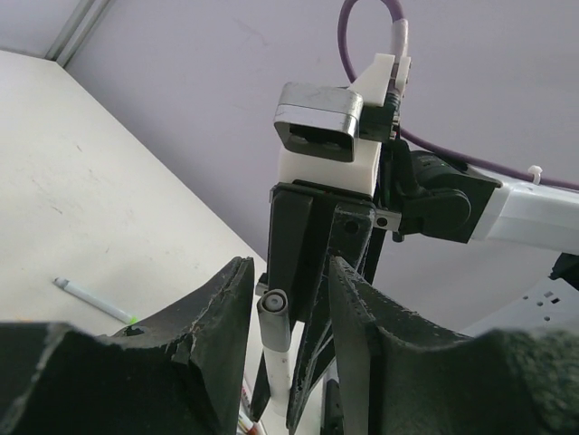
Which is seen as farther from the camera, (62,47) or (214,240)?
(62,47)

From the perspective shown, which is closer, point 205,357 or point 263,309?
point 205,357

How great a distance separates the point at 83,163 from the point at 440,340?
53.6 cm

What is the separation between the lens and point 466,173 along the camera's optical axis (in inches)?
11.37

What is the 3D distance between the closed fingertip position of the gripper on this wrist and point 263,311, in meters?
0.025

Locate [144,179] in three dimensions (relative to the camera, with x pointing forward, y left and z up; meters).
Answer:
(0.574, 0.237, 0.067)

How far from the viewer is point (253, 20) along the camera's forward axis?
61.2cm

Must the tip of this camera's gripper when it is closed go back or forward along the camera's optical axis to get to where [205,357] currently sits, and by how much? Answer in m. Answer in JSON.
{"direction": "back", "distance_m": 0.078}

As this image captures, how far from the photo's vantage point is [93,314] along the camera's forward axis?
331mm

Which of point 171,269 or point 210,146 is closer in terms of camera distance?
point 171,269

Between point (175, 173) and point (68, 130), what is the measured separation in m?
0.216

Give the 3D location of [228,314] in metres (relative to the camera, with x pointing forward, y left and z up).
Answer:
(0.094, 0.016, -0.025)

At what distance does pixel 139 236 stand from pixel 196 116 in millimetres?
302

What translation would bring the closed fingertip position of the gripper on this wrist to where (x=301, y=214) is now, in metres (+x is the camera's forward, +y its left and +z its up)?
(0.051, -0.007, 0.022)

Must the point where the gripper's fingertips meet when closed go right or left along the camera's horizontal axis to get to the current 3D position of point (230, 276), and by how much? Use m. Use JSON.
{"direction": "left", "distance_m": 0.019}

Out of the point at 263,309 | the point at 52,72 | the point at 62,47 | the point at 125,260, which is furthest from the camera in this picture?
the point at 62,47

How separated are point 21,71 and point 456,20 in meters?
0.673

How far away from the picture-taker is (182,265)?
1.596ft

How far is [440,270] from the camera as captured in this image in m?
0.692

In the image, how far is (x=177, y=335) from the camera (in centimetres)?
6.8

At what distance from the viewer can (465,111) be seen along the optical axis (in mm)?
576

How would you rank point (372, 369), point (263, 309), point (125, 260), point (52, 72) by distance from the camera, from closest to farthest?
point (372, 369), point (263, 309), point (125, 260), point (52, 72)

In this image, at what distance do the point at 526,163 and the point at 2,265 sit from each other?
709mm

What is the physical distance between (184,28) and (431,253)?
0.623m

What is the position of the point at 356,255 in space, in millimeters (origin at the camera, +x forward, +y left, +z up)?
(193, -36, -18)

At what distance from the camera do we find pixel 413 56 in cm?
57.0

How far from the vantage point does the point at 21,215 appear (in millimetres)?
351
